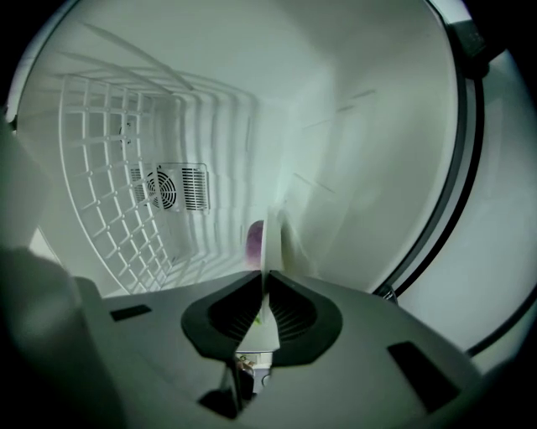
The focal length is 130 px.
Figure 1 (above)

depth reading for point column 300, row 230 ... 0.143m
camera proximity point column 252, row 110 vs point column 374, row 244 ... Point column 374, row 244
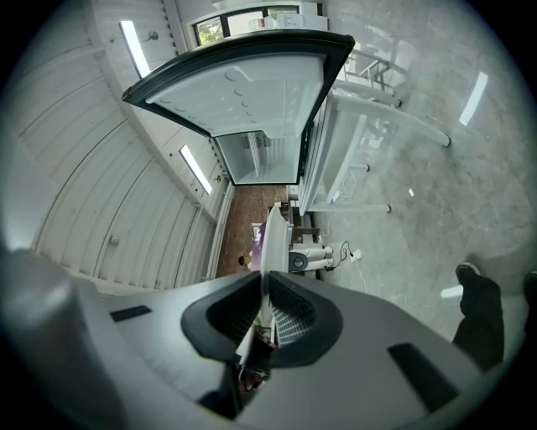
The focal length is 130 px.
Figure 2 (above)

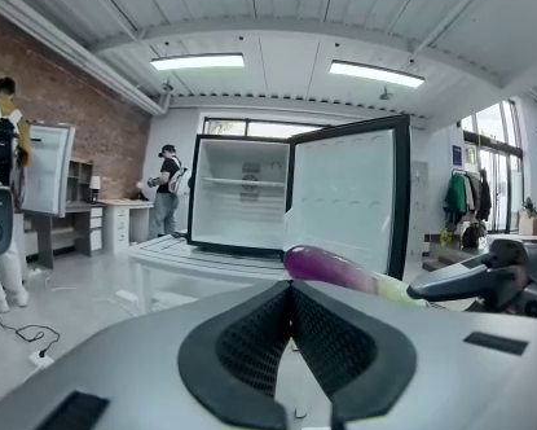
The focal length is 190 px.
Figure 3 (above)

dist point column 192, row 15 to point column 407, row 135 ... 2.537m
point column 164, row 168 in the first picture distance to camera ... 0.197m
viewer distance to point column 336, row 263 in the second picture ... 1.876m
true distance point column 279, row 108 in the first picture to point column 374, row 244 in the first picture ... 0.225m
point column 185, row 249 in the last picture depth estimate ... 0.832m
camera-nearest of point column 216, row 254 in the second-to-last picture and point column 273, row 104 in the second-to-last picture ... Point column 273, row 104 in the second-to-last picture
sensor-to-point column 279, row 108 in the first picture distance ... 0.174m
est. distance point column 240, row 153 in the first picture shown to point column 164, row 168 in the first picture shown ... 0.151m
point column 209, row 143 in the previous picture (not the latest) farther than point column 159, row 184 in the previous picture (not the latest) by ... 1.466m
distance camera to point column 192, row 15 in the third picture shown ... 1.428m
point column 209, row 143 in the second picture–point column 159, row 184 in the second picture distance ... 2.120m
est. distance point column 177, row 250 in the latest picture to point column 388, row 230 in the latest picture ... 0.778m
